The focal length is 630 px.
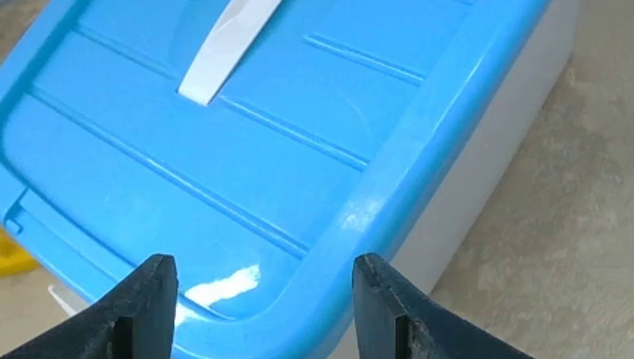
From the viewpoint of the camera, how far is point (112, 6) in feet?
1.064

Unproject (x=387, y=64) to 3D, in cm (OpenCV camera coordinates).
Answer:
(2.8, -4.6, 26.0)

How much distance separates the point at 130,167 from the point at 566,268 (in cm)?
26.1

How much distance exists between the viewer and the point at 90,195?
27.9cm

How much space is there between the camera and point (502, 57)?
243mm

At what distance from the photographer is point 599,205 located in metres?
0.392

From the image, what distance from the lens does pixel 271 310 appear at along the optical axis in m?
0.225

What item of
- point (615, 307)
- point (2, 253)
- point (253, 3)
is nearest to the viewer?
point (253, 3)

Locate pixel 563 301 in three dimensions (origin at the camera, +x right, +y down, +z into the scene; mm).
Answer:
(143, 72, 376)

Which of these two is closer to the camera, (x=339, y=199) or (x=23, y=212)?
(x=339, y=199)

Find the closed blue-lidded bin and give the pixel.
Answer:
(340, 58)

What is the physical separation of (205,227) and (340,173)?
0.194 ft

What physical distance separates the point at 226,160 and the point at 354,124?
0.056 metres

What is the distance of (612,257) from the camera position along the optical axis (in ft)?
1.239

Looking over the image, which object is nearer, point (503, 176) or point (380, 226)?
point (380, 226)

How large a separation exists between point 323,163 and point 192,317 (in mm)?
78

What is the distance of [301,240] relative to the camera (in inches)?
9.41

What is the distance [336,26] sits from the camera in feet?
0.906
